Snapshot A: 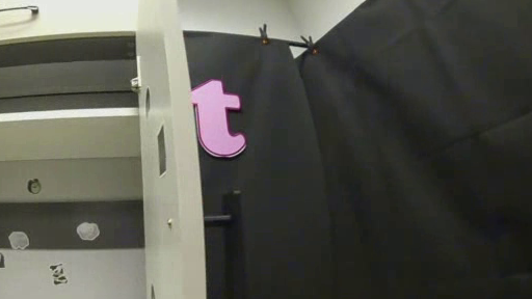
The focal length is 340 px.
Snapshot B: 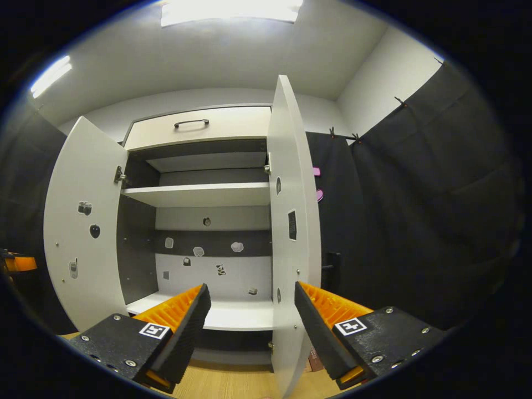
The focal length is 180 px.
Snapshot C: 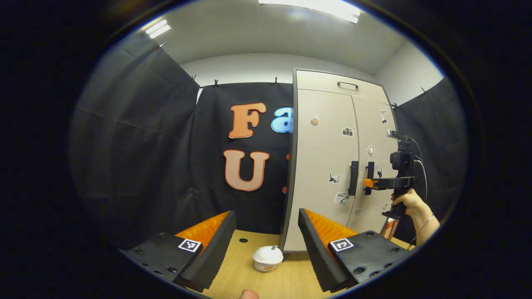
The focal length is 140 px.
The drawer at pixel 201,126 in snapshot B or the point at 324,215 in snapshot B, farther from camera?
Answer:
The point at 324,215 in snapshot B.
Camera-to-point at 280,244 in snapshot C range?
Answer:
17.4 inches.
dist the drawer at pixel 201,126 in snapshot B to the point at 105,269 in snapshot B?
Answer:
22.6 inches.
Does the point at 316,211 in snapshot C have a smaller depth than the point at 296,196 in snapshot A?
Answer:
Yes.
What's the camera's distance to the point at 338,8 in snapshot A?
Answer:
70.5 inches.
